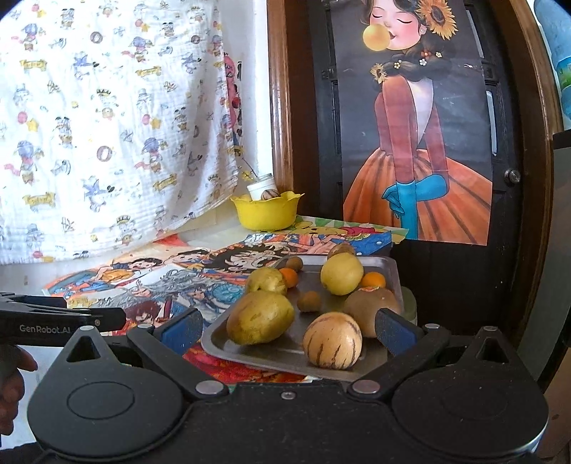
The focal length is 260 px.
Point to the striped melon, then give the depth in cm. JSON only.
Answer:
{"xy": [332, 339], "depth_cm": 20.5}

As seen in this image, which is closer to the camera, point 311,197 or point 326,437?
point 326,437

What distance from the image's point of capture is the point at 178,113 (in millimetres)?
561

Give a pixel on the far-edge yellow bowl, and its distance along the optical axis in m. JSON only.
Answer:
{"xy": [266, 214], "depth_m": 0.723}

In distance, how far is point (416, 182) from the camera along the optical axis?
2.907 feet

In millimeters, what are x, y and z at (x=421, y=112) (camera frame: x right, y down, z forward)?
(489, -488, 802)

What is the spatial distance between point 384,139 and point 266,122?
439 millimetres

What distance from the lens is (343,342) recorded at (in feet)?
0.669

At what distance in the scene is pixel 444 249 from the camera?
2.932 ft

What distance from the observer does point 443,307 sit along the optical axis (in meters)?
0.948

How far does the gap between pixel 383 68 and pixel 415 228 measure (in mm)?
639

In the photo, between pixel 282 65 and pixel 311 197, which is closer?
pixel 282 65

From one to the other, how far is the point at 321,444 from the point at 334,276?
0.304m

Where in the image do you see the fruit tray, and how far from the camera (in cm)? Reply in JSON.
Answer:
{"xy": [387, 266], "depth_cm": 42.1}

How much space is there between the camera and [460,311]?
0.911 meters

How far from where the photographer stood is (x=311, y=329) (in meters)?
0.220

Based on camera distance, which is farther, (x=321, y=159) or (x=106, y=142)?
(x=321, y=159)

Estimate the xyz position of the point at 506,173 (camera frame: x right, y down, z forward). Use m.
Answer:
(0.800, -0.265, 0.704)

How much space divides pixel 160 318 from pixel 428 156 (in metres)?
0.958

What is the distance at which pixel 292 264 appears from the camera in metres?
0.449
